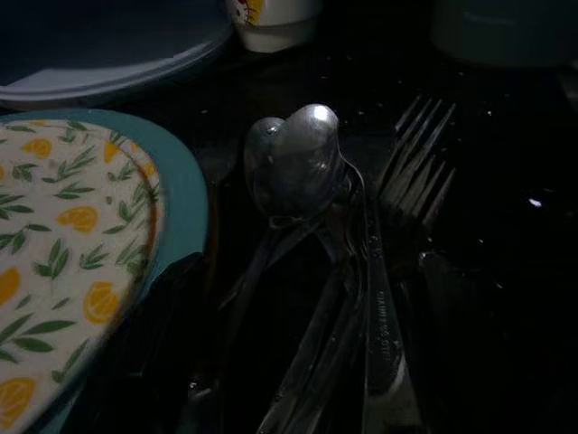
I want to know how far the spot at pixel (16, 135) is from the camera. Report lengths in centimeters. No need to be exact. Digits only. Answer: 18
I want to know how far the spot at pixel (416, 126) is from the camera. Report lengths in centimeters. No need to be exact. Digits only. Answer: 22
I want to know how far the spot at pixel (186, 156) is from the camera. Report lengths in centimeters. No need to be exact. Digits only. Answer: 16
I want to know how far the spot at pixel (332, 385) is from the camera. Report lengths in centimeters. No need to be exact. Digits only. Answer: 11
I want to know how far the spot at pixel (45, 231) is from the camera. Report lengths in centimeters. No need to be exact. Digits only. Answer: 14
I want to know how far the spot at pixel (51, 97) is from the camera. Report lengths in centimeters. No need to be exact. Digits only. Answer: 24
Tell me the distance from the viewpoint to the spot at pixel (29, 411). Report lengths in centimeters. No need to be exact. Digits only. Answer: 9
Using depth, how far is the spot at pixel (29, 411) from the spot at pixel (416, 126) (centimeters)? No need to be exact. Digits only. Answer: 22
